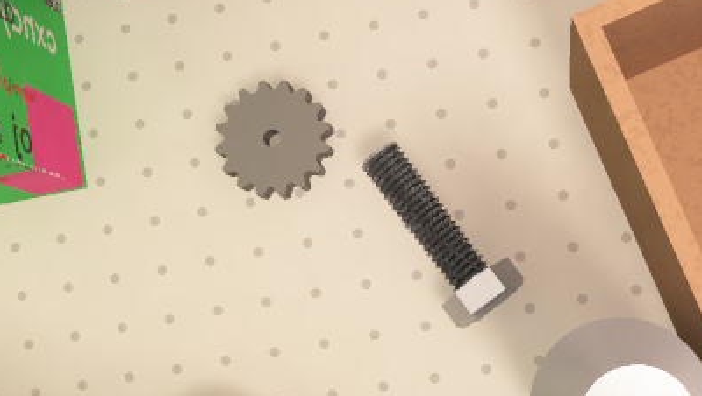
Looking through the camera, the bolt located at (x=441, y=239) is about 54.1 cm away.
Pixel (x=18, y=67) sits 54.1 cm from the camera.
The bolt located at (x=441, y=239) and pixel (x=125, y=237) sit about 15.4 cm from each other.
Pixel (x=590, y=326) and the gear located at (x=257, y=135) are 21.4 cm apart.
The camera is separated from pixel (x=125, y=237) by 59.1 cm.
